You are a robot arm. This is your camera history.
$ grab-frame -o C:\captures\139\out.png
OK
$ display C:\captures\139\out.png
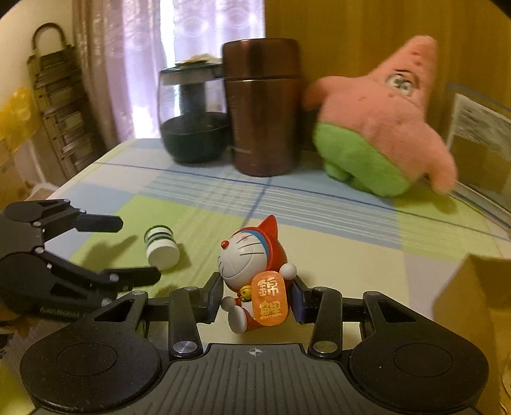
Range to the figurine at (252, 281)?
11.9 cm
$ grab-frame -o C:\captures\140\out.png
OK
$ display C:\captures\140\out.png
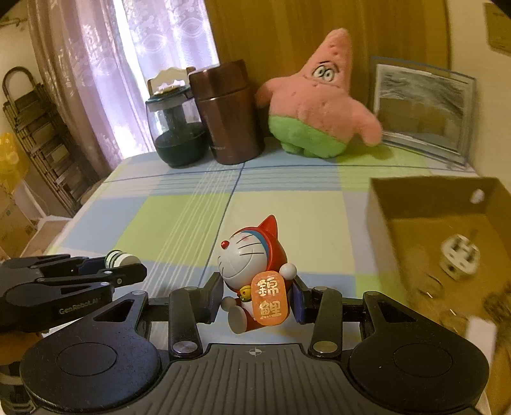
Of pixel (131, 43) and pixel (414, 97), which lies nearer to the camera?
Pixel (414, 97)
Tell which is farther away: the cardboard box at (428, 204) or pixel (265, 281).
The cardboard box at (428, 204)
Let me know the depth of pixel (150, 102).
40.5 cm
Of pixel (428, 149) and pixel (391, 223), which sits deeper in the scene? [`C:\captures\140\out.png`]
Pixel (428, 149)
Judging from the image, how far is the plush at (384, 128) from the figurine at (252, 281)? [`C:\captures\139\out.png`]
21.8 cm
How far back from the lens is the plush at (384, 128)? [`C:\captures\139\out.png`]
21.9 cm
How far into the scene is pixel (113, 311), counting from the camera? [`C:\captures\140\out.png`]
7.2 cm
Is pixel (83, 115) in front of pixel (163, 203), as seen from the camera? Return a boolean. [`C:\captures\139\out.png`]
False
